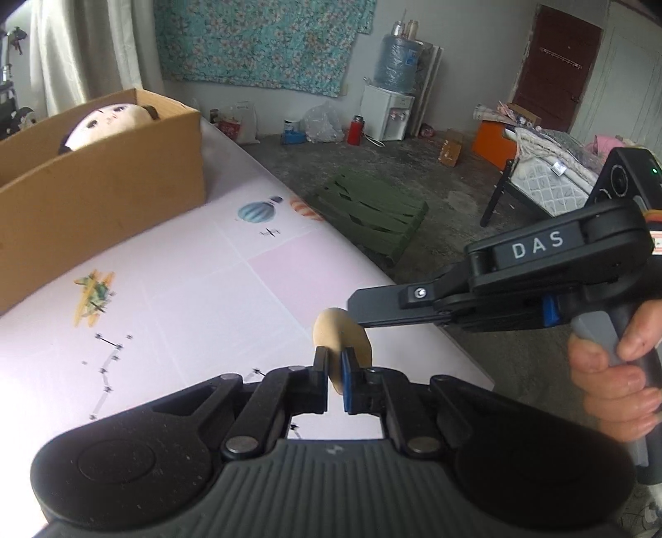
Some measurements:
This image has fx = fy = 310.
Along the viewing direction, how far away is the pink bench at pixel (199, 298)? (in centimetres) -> 23.5
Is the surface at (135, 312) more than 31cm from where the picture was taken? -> no
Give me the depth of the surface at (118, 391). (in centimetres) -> 16.6
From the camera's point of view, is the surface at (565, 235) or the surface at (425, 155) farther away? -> surface at (425, 155)
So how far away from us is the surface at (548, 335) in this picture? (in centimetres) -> 86.6
